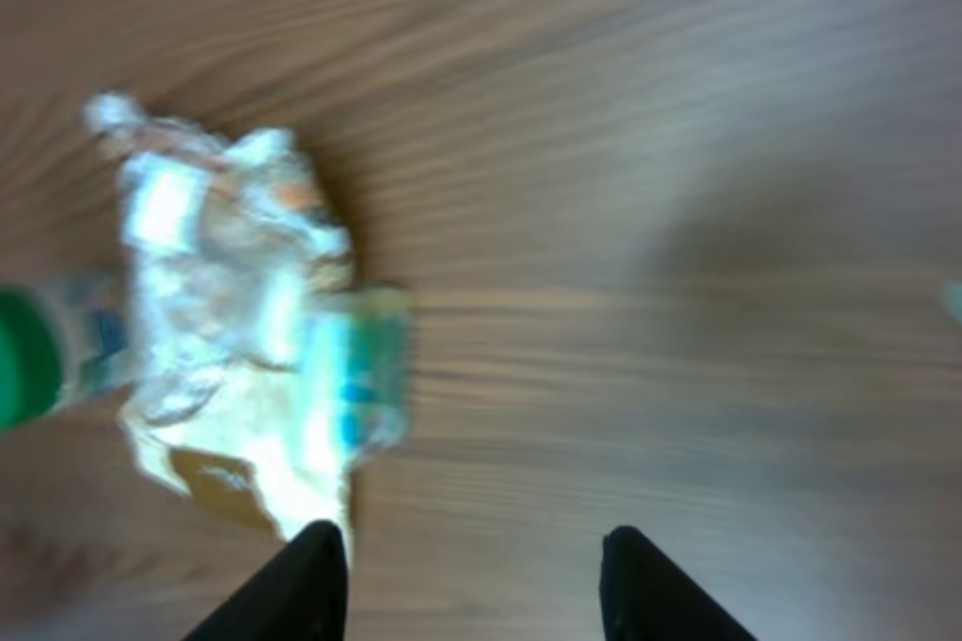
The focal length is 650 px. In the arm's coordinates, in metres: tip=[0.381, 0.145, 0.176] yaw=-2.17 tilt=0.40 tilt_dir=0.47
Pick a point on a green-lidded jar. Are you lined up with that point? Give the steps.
Green-lidded jar: at (25, 341)
Going straight down, the gripper lands at: (639, 303)
Error right in the image ≈ -0.260 m
Error up in the image ≈ -0.022 m
Image right, in the arm's axes = (cos(yaw), sin(yaw)) = (cos(-2.17), sin(-2.17)) = (-0.564, -0.826)
Image up, in the arm's axes = (-sin(yaw), cos(yaw)) = (0.826, -0.564)
Move = error right * image right + error up * image up = -0.260 * (-0.564, -0.826) + (-0.022) * (0.826, -0.564) = (0.128, 0.227) m
New position = tip + move = (0.381, 0.145) + (0.128, 0.227) = (0.509, 0.372) m
Length of the move = sqrt(0.128^2 + 0.227^2) = 0.261 m
Lined up (within 0.02 m)? 0.261 >= 0.02, so no
